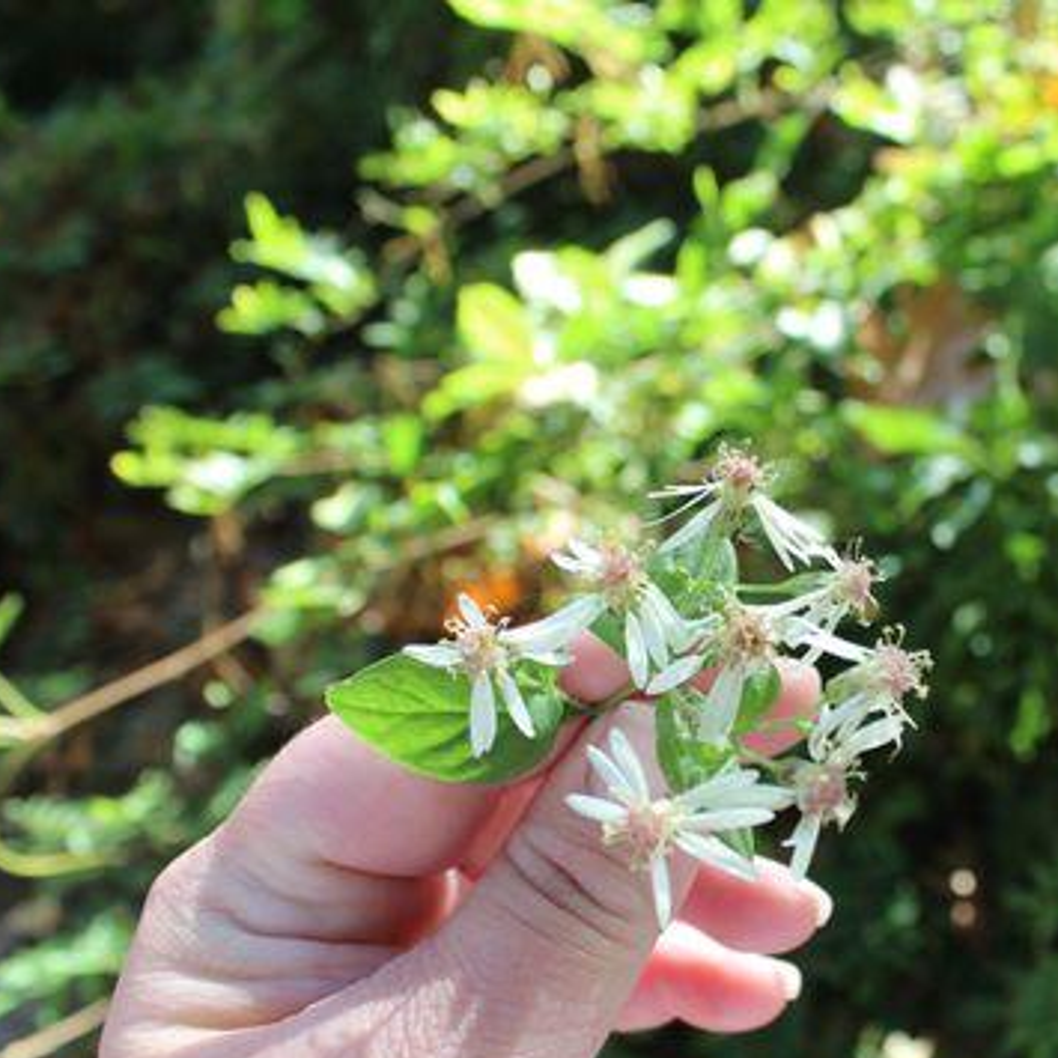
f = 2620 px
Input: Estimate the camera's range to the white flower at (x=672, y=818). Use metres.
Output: 0.333
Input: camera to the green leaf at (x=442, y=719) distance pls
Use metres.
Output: 0.336
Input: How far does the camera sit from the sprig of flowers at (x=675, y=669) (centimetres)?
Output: 33.0
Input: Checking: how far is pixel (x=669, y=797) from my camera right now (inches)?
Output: 13.2
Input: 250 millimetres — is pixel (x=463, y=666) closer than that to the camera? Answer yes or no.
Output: No.
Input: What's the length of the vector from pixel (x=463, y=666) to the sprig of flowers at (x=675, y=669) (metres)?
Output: 0.027
